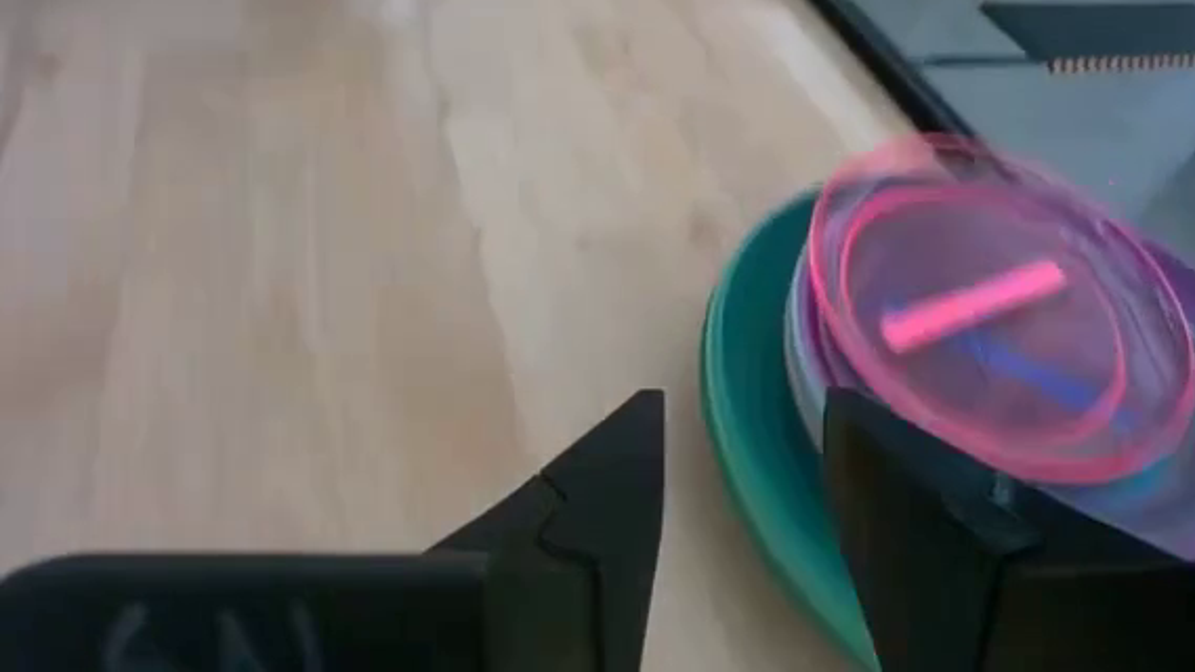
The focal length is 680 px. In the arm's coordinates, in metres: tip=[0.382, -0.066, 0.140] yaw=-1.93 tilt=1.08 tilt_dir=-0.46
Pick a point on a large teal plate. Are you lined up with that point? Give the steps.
Large teal plate: at (767, 454)
Going straight down, the gripper lands at: (623, 651)
Gap right in the picture ≈ 0.040 m
Gap up in the picture ≈ 0.051 m
Picture right, in the arm's axes = (cos(yaw), sin(yaw)) = (cos(-1.93), sin(-1.93)) = (-0.352, -0.936)
Picture up, in the arm's axes = (-sin(yaw), cos(yaw)) = (0.936, -0.352)
Move = gap right * picture right + gap up * picture up = 0.040 * (-0.352, -0.936) + 0.051 * (0.936, -0.352) = (0.034, -0.055) m
Goal = tip + move = (0.382, -0.066) + (0.034, -0.055) = (0.416, -0.121) m
Length of the move = sqrt(0.034^2 + (-0.055)^2) = 0.065 m
Lined up (within 0.02 m)? 0.065 >= 0.02, so no
